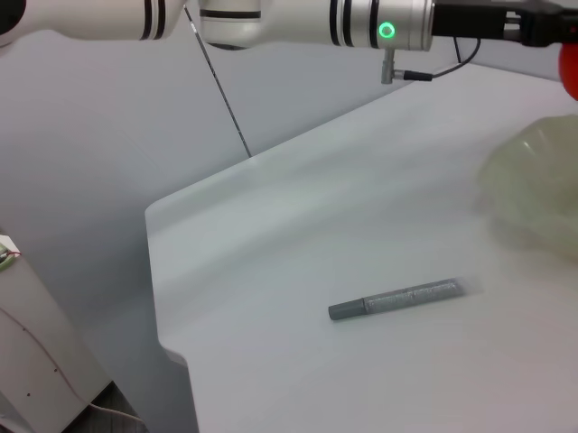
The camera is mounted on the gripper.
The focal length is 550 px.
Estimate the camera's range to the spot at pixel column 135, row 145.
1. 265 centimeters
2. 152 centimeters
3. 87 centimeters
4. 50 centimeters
3
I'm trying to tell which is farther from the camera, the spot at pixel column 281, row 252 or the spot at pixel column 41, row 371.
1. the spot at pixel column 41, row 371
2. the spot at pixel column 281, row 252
1
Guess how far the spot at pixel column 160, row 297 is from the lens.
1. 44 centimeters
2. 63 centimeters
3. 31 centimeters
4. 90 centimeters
2
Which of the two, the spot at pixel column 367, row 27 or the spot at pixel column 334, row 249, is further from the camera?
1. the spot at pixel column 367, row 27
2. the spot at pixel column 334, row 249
2
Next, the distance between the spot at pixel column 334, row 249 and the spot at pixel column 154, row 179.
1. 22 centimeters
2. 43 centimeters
2
